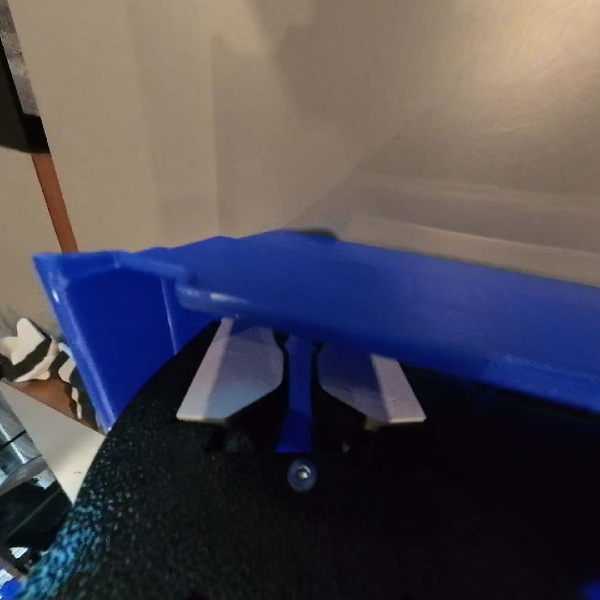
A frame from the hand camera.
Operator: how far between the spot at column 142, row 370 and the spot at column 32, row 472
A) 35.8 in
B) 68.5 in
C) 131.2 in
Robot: C
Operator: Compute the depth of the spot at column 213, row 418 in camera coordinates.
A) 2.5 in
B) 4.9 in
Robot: A
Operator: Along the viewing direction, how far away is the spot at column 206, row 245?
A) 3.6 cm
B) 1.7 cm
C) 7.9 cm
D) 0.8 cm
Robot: C
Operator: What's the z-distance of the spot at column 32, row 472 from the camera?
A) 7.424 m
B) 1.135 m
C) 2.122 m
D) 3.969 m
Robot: C
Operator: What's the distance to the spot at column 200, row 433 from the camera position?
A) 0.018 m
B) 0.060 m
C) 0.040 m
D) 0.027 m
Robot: B
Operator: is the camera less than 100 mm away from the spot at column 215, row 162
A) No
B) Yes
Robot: A
